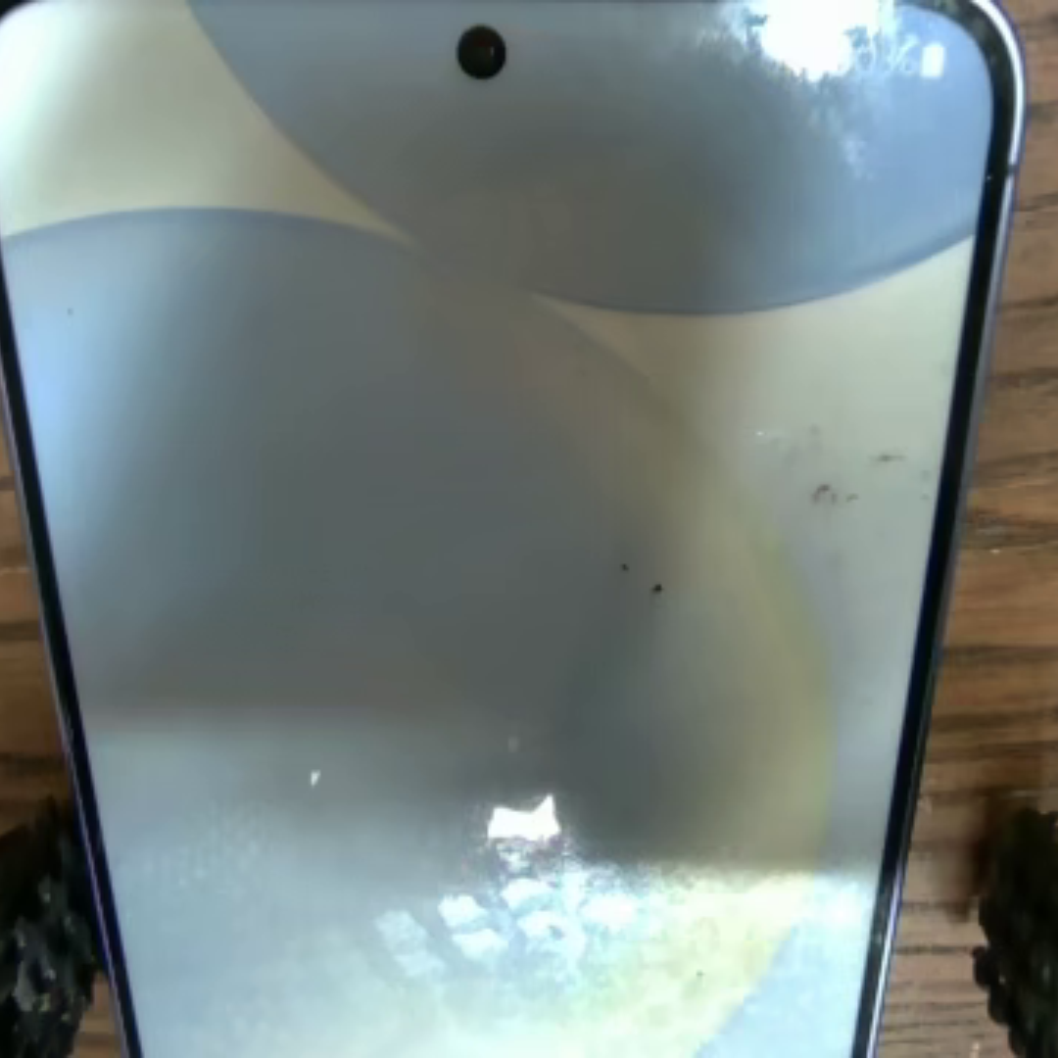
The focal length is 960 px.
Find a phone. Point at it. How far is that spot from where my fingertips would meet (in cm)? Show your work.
Where the fingertips would meet: pixel (548, 869), depth ≈ 9.5 cm
Phone: pixel (492, 289), depth ≈ 7.4 cm
Ahead = object depth − fingertip depth = 7.4 − 9.5 = -2.1 cm
Right of the fingertips ≈ -0.4 cm
Down from the fingertips ≈ -5.2 cm
Straight-line distance = √(ahead² + right² + down²) = √((-2.1)² + (-0.4)² + (-5.2)²) = 5.6 cm
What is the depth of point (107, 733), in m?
0.09
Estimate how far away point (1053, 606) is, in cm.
8.9
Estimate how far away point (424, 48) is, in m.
0.07
